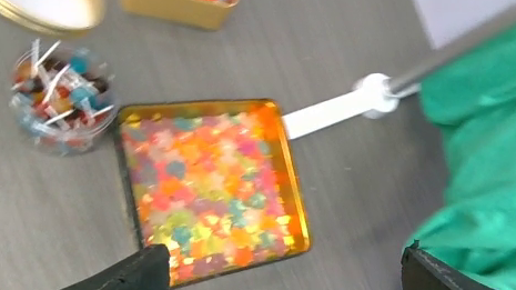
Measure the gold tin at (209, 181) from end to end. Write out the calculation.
Actual span ≈ 17.7 cm
Edges: (190, 102), (232, 272)
Span in pixels = √((232 - 190)² + (272 - 102)²) = 175 px
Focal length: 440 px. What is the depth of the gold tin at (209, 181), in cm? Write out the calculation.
Depth = focal length · actual span / span in pixels = 440 · 17.7 / 175 = 44.5 cm
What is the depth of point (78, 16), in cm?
25.4
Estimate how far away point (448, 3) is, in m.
0.666
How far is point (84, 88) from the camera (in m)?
0.380
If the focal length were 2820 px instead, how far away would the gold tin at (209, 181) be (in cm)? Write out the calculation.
Depth = focal length · actual span / span in pixels = 2820 · 17.7 / 175 = 285.2 cm
